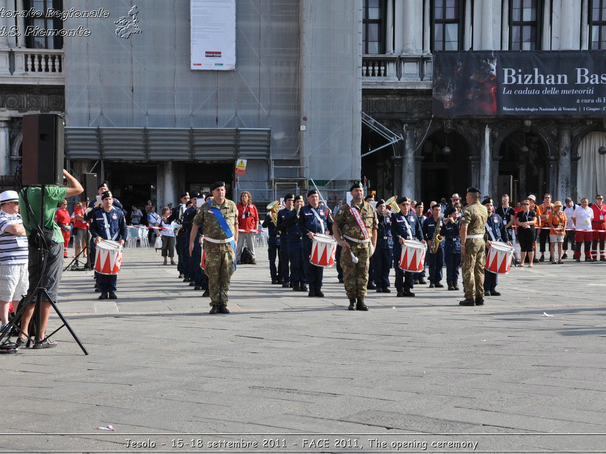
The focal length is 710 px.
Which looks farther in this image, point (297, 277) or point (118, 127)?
point (118, 127)

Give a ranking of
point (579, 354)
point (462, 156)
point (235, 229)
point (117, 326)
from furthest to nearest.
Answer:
point (462, 156), point (235, 229), point (117, 326), point (579, 354)

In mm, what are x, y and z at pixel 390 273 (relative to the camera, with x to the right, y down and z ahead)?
(2011, 1084, 16379)

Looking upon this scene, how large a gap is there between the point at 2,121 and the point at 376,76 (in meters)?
14.2

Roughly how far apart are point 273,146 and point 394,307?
53.8 ft

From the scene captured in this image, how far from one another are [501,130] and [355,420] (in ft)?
84.6

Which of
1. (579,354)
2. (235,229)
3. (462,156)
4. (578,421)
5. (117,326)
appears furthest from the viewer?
(462,156)

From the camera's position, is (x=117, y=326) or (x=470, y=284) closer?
(x=117, y=326)

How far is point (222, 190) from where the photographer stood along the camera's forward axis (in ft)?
31.8

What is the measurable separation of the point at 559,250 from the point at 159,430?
1647cm

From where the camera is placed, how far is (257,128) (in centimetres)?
2575

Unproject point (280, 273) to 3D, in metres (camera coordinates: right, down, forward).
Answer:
(-0.43, 0.90, 13.66)

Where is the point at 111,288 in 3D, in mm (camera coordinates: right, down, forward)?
(-3023, 967, 11228)

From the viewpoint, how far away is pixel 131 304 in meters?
10.6

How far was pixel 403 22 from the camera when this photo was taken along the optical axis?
92.9 feet

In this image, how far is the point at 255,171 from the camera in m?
26.1

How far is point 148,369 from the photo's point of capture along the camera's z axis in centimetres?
604

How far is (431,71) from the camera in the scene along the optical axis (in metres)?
28.0

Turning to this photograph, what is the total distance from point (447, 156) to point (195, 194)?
14068mm

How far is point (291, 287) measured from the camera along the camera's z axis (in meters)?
12.9

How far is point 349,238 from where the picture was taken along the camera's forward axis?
9955mm

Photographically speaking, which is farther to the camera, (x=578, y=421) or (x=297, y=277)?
(x=297, y=277)

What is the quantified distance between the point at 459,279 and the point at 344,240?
617cm
